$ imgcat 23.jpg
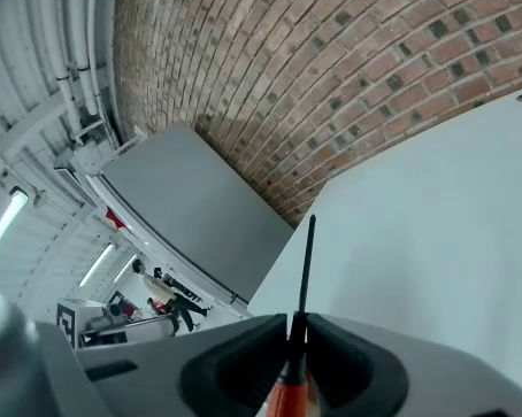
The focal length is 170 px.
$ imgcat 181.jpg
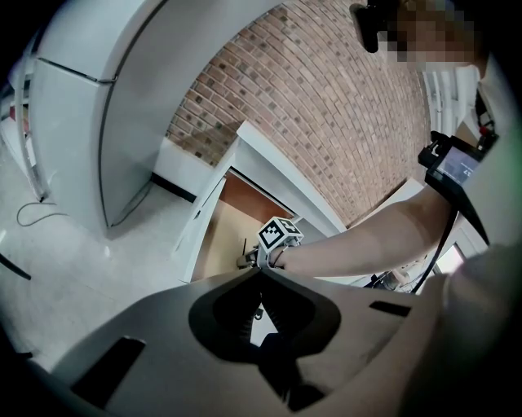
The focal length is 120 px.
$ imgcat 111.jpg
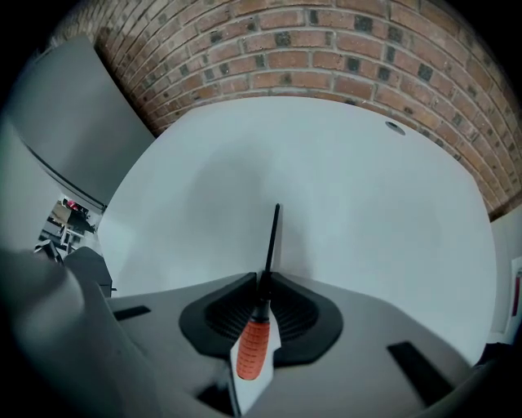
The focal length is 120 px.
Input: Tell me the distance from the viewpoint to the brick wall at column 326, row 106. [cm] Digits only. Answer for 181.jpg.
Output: 61.3
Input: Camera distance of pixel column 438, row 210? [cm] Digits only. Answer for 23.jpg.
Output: 18.6
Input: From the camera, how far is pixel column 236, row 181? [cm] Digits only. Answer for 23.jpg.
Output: 95.9
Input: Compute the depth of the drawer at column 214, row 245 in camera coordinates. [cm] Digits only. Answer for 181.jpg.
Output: 32.8
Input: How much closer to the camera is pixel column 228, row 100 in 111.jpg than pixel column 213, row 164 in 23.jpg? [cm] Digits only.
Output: 57.1
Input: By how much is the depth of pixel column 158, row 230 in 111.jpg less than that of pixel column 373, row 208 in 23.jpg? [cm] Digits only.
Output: 17.5
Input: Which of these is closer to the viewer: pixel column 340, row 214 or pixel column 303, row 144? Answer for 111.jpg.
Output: pixel column 340, row 214
